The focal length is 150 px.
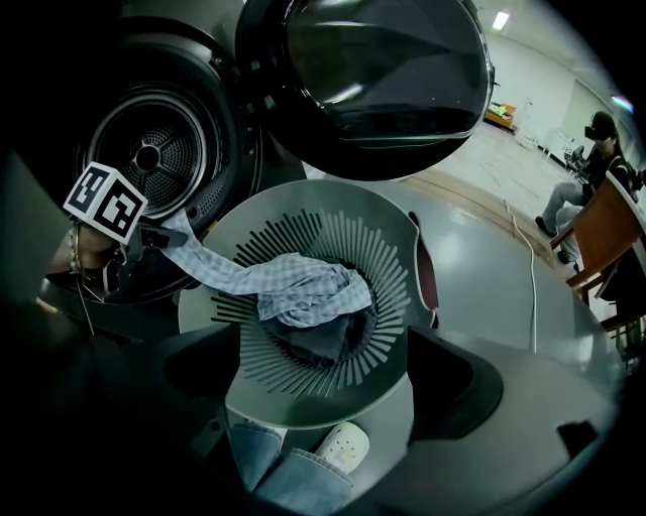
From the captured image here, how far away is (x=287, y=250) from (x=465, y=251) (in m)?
0.566

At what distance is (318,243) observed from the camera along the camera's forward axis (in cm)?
38.9

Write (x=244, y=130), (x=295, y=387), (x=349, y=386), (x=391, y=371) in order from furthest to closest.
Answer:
(x=244, y=130) → (x=295, y=387) → (x=349, y=386) → (x=391, y=371)

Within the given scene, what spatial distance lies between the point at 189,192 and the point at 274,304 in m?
0.304

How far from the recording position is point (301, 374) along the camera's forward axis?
241 mm

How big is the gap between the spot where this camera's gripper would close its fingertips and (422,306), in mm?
116

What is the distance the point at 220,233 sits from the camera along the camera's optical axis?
256mm

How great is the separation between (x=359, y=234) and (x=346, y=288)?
115 millimetres

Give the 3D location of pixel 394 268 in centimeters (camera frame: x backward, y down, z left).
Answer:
(-23.6, 2.2, -11.5)

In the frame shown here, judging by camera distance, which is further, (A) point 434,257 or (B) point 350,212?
(A) point 434,257

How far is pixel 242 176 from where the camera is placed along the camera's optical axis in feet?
0.869

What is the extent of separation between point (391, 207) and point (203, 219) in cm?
33.2

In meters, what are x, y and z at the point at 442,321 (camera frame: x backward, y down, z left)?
(-0.317, 0.173, -0.308)

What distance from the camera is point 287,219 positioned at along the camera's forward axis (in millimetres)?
318

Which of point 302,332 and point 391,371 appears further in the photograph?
point 302,332

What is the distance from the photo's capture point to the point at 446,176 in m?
0.803

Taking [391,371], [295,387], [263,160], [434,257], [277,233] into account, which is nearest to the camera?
[391,371]

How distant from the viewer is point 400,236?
194 mm

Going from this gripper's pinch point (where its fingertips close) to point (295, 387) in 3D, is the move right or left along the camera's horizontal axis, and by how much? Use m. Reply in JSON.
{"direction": "left", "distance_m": 0.035}

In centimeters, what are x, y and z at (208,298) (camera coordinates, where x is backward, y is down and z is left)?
(-23.5, 8.0, 21.2)

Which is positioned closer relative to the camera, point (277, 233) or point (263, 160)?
point (263, 160)

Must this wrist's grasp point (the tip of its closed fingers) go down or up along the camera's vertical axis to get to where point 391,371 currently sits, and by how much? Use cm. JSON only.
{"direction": "down", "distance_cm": 5.9}

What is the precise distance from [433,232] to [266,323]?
587 millimetres

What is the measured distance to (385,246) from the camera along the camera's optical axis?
0.244m

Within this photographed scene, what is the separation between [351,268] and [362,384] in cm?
31.3

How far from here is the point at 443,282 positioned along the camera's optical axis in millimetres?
368

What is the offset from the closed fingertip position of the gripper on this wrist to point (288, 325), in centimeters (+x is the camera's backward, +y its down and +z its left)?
(-19.7, 9.6, 6.9)
